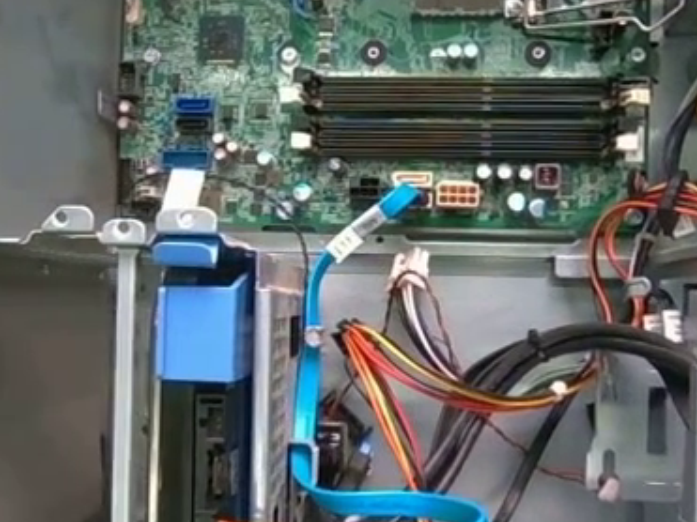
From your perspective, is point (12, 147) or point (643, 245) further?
point (643, 245)

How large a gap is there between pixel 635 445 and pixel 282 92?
20.7 centimetres

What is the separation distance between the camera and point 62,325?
12.07 inches

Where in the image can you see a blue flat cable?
(389, 509)

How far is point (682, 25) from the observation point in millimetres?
335

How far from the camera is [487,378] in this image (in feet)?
0.97

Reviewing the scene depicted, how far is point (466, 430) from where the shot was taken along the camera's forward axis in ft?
0.97

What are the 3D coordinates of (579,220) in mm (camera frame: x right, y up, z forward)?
(103, 18, 334)

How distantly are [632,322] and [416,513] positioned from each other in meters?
0.14

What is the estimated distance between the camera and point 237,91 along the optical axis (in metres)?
0.35

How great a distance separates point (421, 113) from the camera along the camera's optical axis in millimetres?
337

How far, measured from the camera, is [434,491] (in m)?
0.28

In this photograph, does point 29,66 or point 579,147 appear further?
point 579,147

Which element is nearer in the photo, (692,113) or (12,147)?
(12,147)

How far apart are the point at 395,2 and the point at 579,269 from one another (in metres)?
0.15

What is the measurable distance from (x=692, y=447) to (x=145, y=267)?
0.515 feet

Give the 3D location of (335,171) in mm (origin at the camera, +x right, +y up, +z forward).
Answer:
(-6, 40, 339)

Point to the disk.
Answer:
(200, 487)

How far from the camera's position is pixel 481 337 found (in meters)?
0.35
